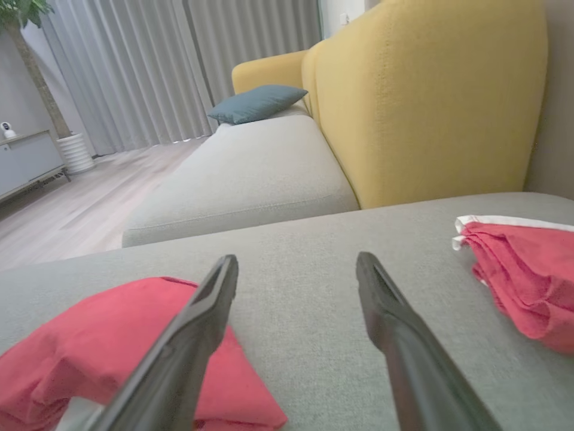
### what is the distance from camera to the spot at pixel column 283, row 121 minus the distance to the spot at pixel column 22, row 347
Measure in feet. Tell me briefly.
4.0 feet farther.

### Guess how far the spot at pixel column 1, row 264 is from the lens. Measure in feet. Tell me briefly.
About 4.8 feet from the camera.

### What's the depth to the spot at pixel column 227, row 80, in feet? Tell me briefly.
I'd estimate 11.5 feet.

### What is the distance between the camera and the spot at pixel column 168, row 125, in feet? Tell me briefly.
Estimated at 12.2 feet.

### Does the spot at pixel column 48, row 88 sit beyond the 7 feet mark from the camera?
yes

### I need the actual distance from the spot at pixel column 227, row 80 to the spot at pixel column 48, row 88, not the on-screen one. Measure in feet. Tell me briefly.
Looks like 5.9 feet.

